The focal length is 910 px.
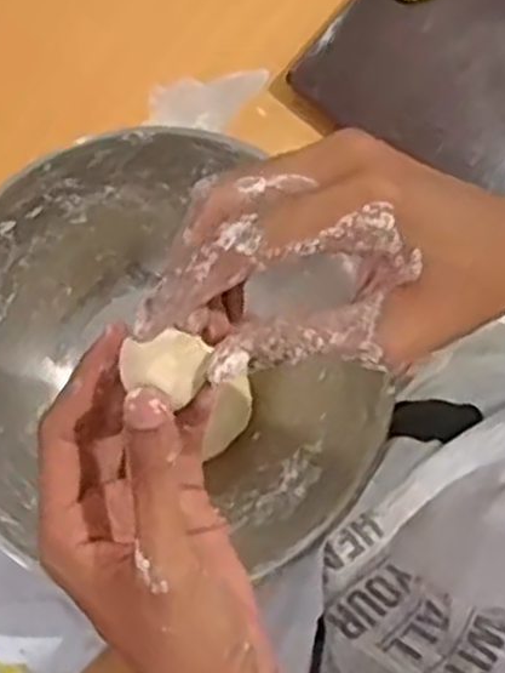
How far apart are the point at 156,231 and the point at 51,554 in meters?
0.289

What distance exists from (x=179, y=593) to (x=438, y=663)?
111 mm

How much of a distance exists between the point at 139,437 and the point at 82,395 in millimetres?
34

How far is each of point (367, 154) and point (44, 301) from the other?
0.331 m

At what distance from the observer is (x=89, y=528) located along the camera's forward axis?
0.355m

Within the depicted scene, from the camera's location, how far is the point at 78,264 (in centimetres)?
59.5

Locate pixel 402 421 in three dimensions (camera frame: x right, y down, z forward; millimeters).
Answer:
(83, 47, 525)

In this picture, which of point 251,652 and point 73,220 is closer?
point 251,652

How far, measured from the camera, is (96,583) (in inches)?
13.74

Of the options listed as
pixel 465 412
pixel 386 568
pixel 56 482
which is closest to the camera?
pixel 56 482

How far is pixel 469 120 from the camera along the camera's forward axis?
0.825 metres

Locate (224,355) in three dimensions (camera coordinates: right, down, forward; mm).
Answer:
(-11, 7, 334)

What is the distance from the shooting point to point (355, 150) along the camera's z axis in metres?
0.319

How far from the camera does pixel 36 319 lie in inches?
23.29

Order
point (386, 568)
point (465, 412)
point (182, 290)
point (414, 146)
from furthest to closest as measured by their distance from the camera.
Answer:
point (414, 146)
point (465, 412)
point (386, 568)
point (182, 290)

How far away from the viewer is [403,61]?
809mm

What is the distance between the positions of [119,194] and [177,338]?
0.259 metres

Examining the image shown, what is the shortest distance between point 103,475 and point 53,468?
0.029 meters

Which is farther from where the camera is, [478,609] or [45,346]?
[45,346]

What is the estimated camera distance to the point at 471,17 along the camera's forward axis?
0.820m

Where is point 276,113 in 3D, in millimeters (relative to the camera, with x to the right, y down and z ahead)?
(21, -195, 785)

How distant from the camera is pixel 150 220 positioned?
0.590m

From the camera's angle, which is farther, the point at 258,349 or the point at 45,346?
the point at 45,346
